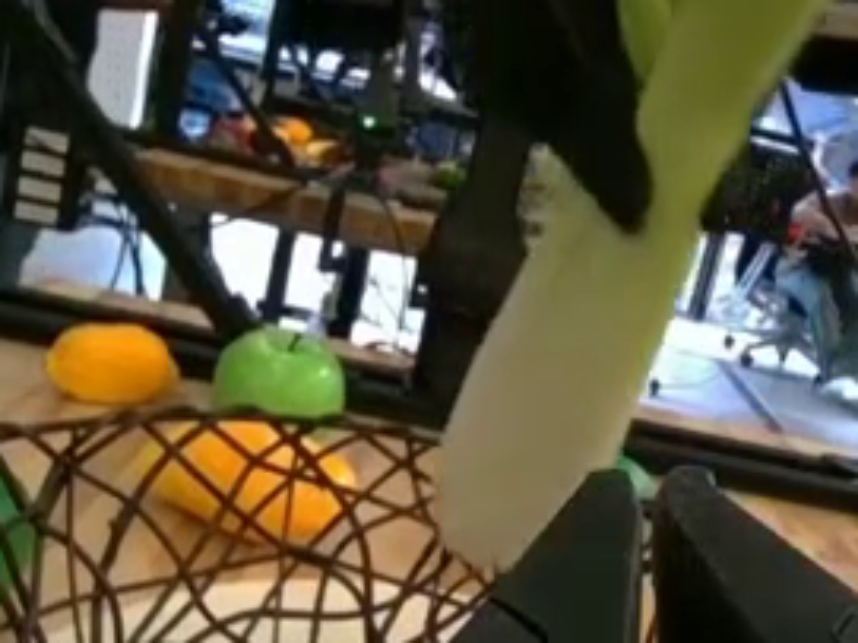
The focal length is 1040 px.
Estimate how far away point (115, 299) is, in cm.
78.6
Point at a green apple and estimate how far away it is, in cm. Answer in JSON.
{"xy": [280, 378], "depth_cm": 62.8}
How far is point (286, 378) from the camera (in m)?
0.630
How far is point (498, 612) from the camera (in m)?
0.074
